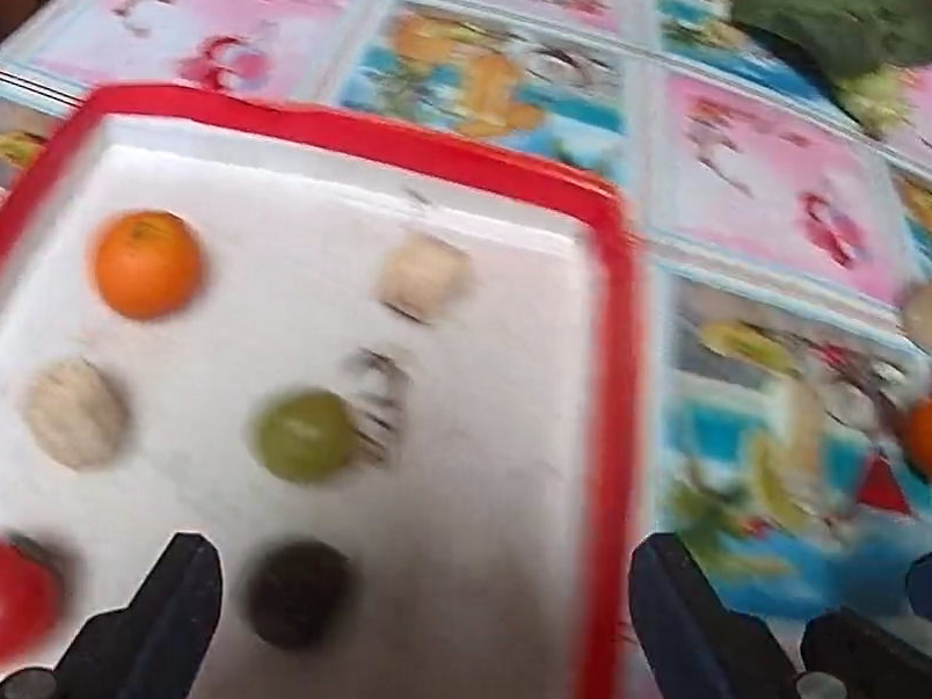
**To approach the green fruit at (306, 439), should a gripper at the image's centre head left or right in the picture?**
left

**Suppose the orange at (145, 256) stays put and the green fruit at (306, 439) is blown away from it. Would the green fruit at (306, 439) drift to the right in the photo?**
yes

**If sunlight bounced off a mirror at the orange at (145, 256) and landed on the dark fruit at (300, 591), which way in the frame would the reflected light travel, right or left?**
right

